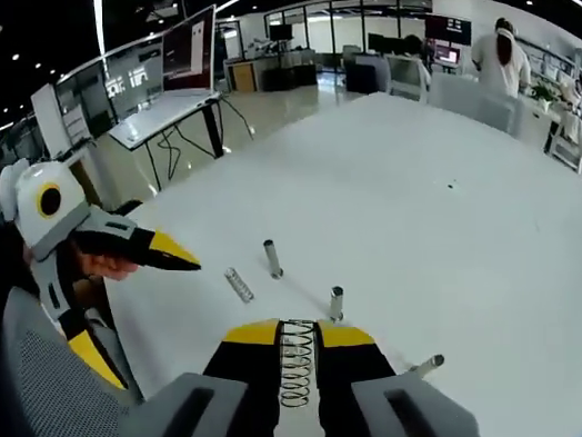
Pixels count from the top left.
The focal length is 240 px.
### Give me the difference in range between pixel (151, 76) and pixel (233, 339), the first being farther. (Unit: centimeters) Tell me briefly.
My estimate is 360.4 cm.

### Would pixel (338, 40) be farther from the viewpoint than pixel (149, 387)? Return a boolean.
true

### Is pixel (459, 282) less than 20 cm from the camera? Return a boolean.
false

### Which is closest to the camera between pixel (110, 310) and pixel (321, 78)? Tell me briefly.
The nearer one is pixel (110, 310).

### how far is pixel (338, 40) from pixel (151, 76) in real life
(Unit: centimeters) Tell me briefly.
I'd say 399.5 cm.

